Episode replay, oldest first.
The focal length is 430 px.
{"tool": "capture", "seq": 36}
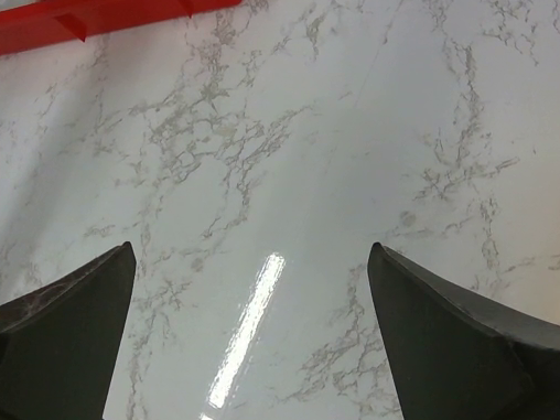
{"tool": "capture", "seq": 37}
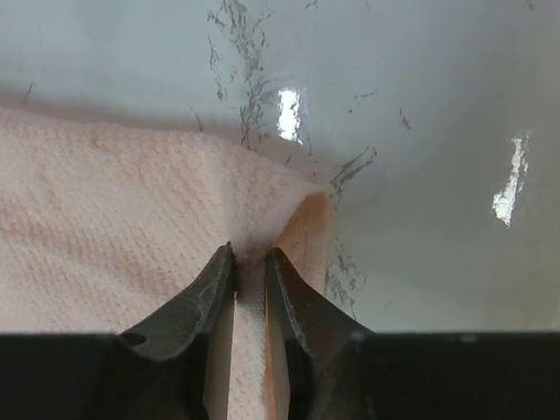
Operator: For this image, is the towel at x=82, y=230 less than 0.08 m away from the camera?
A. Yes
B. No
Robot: B
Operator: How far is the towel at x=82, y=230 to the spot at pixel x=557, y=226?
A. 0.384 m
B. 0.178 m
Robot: B
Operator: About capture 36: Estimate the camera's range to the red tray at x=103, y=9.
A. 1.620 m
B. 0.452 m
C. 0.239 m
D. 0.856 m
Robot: B
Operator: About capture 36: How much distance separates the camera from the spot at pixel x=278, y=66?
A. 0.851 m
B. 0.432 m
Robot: B
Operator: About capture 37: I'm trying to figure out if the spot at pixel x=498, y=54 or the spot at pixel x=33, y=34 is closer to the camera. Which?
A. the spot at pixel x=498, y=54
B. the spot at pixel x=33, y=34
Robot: A
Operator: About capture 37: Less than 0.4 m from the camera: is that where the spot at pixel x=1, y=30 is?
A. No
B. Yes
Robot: B
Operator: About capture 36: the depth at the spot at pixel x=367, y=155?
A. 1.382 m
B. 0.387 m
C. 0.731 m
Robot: B
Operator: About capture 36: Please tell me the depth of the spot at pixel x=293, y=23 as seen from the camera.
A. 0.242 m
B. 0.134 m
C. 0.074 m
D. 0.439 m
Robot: D
